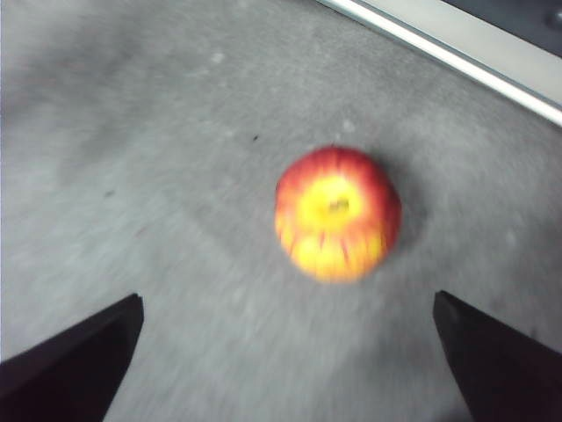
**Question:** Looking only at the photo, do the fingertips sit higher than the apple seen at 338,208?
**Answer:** No.

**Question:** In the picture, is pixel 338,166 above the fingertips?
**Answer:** Yes.

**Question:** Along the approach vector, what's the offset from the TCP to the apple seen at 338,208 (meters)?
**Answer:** Roughly 0.089 meters ahead of the tips.

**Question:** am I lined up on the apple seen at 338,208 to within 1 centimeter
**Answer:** no

